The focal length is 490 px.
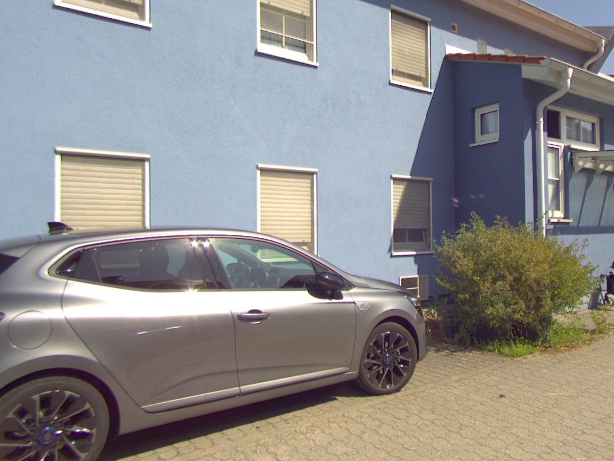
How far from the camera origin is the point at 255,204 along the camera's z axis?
6.69 m

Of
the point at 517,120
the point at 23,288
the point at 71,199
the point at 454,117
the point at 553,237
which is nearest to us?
the point at 23,288

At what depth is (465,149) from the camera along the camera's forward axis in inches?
334

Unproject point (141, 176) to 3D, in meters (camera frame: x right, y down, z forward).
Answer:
(-1.95, -0.62, 6.03)

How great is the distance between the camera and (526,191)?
743 centimetres

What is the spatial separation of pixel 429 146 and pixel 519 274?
3.23 meters

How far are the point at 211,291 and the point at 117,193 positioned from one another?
6.03ft

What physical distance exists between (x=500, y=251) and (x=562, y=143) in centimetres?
362

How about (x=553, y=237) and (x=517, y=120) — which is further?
(x=517, y=120)

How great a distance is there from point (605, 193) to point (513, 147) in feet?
8.33

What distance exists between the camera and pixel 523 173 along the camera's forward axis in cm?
746

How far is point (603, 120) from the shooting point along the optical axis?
873 centimetres

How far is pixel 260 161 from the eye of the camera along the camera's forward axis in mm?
6722

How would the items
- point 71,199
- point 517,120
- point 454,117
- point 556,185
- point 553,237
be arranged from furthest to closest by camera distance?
point 454,117
point 556,185
point 517,120
point 553,237
point 71,199

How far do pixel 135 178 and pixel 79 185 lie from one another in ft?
1.93

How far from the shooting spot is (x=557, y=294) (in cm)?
582

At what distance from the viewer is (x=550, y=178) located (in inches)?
317

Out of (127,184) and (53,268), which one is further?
(127,184)

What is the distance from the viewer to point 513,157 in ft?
25.0

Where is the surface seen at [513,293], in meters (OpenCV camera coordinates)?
(2.44, 0.71, 5.53)

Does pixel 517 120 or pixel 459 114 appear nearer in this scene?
pixel 517 120

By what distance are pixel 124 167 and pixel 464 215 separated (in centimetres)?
561

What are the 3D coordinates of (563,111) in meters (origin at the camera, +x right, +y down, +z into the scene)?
(4.51, -2.02, 8.11)
